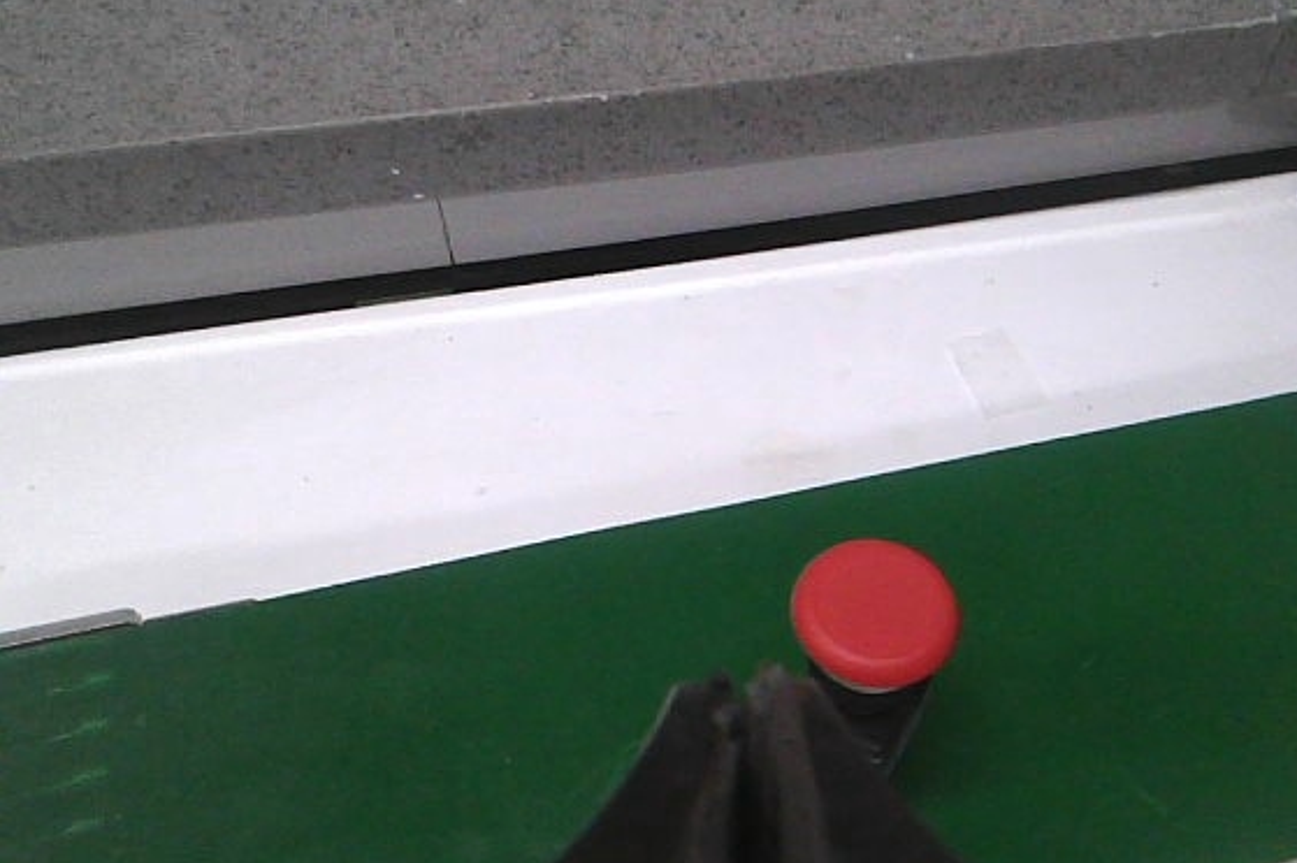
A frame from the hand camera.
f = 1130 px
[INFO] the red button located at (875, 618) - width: 3.6 cm
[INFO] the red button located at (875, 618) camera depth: 24.4 cm
